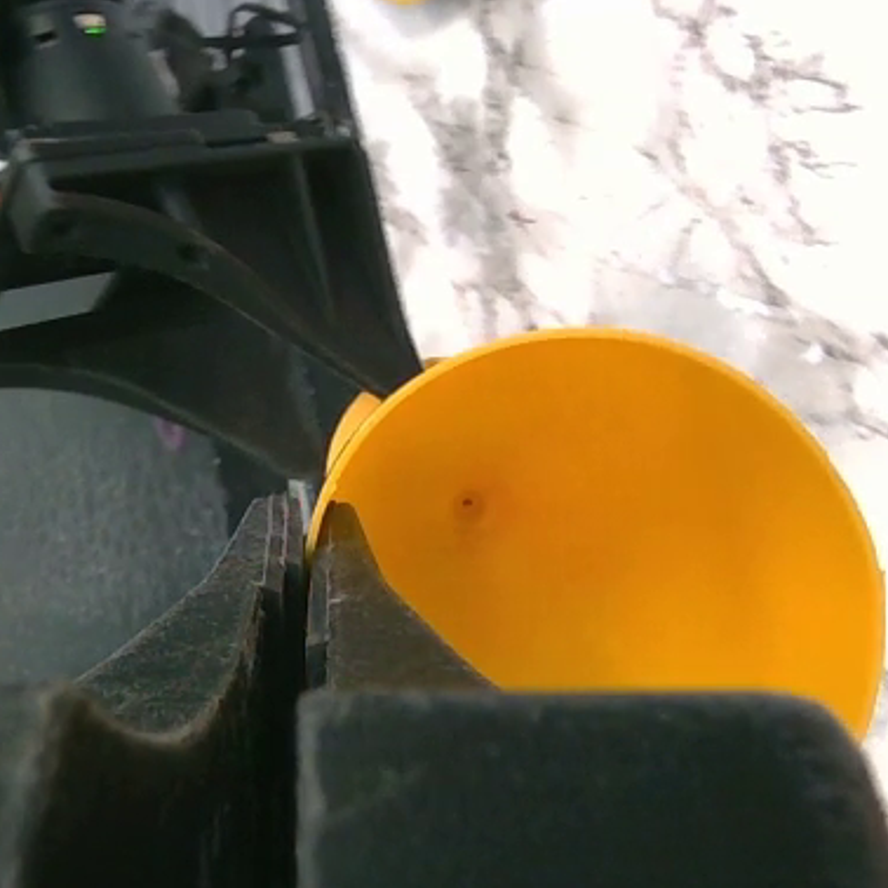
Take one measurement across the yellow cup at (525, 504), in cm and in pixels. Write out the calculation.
Physical span ~ 8.5 cm
Endpoints: (327, 478), (872, 551)
Span in pixels = sqrt((872 - 327)**2 + (551 - 478)**2) = 550 px
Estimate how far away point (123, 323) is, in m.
0.289
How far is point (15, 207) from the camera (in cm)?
21.9
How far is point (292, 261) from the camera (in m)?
0.253
